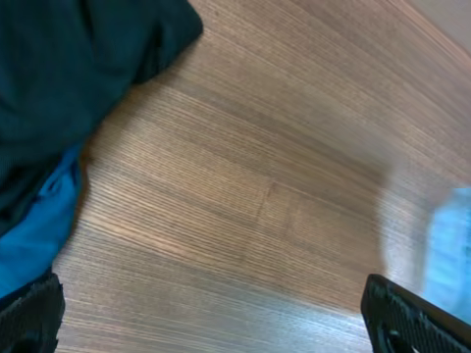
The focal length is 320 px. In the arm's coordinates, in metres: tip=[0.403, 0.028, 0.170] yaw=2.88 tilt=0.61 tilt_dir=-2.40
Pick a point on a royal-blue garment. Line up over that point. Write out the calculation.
Royal-blue garment: at (17, 259)
Where the gripper would land: (136, 227)
Gap right in the image ≈ -0.081 m
Gap up in the image ≈ -0.015 m
Image right, in the arm's axes = (cos(yaw), sin(yaw)) = (cos(2.88), sin(2.88)) = (-0.966, 0.259)
Image up, in the arm's axes = (-sin(yaw), cos(yaw)) = (-0.259, -0.966)
Move = gap right × image right + gap up × image up = -0.081 × (-0.966, 0.259) + (-0.015) × (-0.259, -0.966) = (0.082, -0.006) m
Goal = tip + move = (0.403, 0.028) + (0.082, -0.006) = (0.485, 0.022) m
Length of the move = √(0.082² + (-0.006)²) = 0.082 m
Lined up to begin with (within 0.02 m)? 0.082 ≥ 0.02, so no
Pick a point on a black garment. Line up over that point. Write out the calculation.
Black garment: at (22, 68)
Where the gripper would land: (136, 227)
Gap right in the image ≈ -0.075 m
Gap up in the image ≈ 0.100 m
Image right, in the arm's axes = (cos(yaw), sin(yaw)) = (cos(2.88), sin(2.88)) = (-0.966, 0.259)
Image up, in the arm's axes = (-sin(yaw), cos(yaw)) = (-0.259, -0.966)
Move = gap right × image right + gap up × image up = -0.075 × (-0.966, 0.259) + 0.100 × (-0.259, -0.966) = (0.047, -0.116) m
Goal = tip + move = (0.403, 0.028) + (0.047, -0.116) = (0.450, -0.088) m
Length of the move = √(0.047² + (-0.116)²) = 0.125 m
Lined up to begin with (within 0.02 m)? 0.125 ≥ 0.02, so no
